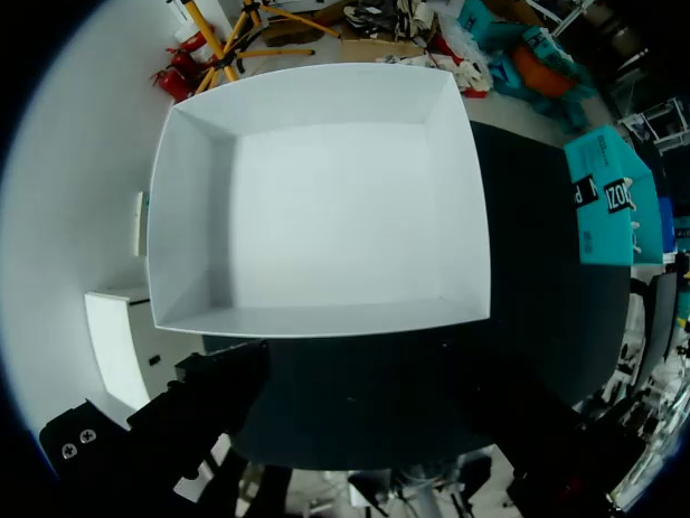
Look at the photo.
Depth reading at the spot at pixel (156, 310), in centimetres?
21.1

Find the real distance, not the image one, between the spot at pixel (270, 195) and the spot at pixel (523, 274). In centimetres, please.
45.6

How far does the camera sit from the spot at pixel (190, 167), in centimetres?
28.5

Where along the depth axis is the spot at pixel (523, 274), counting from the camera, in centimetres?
33.7

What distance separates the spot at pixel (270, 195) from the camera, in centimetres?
34.6

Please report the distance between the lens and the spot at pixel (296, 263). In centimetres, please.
34.5

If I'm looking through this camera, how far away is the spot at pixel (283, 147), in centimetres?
34.6

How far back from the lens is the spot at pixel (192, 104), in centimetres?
22.3

